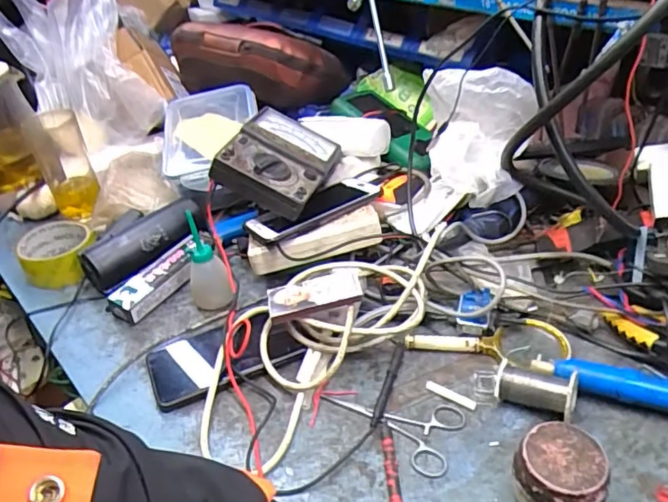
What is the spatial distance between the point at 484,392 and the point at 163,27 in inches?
39.02

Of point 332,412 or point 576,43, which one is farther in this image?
point 576,43

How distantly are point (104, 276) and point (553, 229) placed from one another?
0.519m

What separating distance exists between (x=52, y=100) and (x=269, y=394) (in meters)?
0.569

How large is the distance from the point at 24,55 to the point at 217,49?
0.267 meters

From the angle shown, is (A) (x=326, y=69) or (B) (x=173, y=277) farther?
(A) (x=326, y=69)

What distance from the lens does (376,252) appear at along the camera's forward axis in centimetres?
66.2

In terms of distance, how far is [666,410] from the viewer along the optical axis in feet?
1.528

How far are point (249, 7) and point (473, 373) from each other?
80.7cm

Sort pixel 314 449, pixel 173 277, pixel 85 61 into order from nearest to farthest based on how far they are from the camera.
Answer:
pixel 314 449 → pixel 173 277 → pixel 85 61

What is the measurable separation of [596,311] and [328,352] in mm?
265

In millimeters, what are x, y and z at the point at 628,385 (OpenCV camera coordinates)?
(249, 113, 472)

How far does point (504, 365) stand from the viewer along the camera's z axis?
19.68 inches

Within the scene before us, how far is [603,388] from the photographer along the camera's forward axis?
18.90 inches

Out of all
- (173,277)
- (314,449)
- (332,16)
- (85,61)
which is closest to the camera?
(314,449)

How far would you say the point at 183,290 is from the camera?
649mm

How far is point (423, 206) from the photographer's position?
0.677 m

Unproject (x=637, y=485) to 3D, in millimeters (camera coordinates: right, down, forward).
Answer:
(233, 179, 428)

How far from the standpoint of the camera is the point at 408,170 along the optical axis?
734mm

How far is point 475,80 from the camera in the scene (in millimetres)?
589

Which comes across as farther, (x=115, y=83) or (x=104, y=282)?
(x=115, y=83)

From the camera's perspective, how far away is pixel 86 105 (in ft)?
2.601

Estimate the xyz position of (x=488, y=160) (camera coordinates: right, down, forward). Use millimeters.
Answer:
(174, -102, 631)
